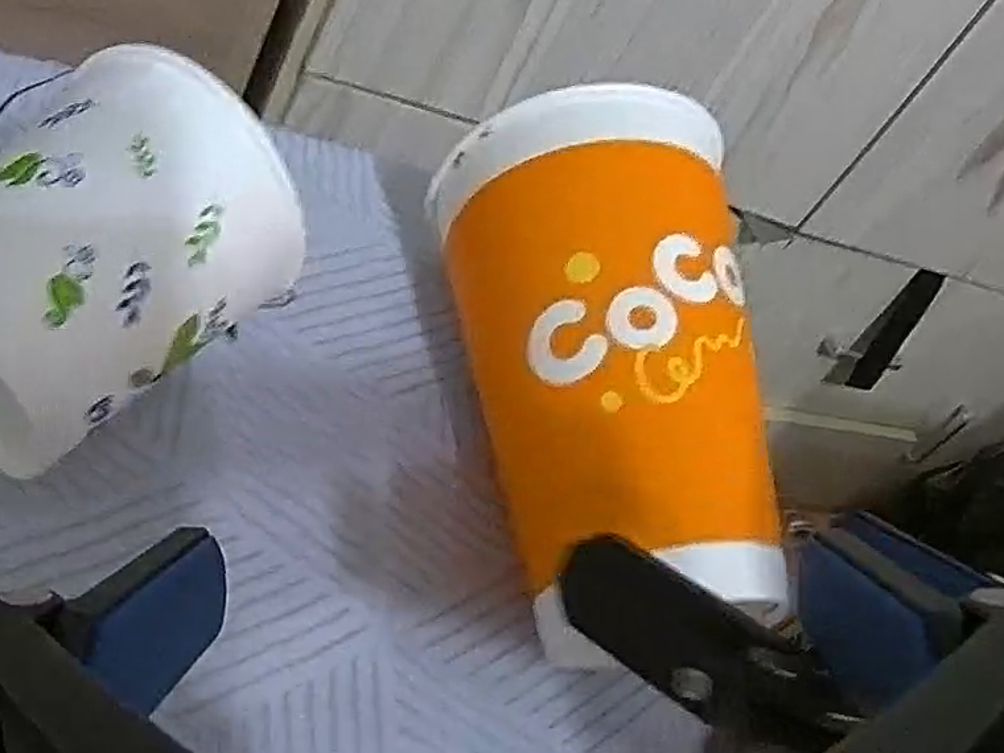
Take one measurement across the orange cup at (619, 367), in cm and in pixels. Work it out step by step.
True span ~ 6.9 cm
Edges: (482, 403), (751, 333)
Apparent span = sqrt((751 - 482)**2 + (403 - 333)**2) = 278 px
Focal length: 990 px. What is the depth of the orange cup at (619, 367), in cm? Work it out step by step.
Distance from the camera = focal length * true span / apparent span = 990 * 6.9 / 278 = 24.6 cm
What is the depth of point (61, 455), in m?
0.187
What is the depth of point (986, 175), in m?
0.705
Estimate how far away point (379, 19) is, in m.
0.543
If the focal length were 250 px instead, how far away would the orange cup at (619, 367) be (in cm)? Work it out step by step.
Distance from the camera = focal length * true span / apparent span = 250 * 6.9 / 278 = 6.2 cm
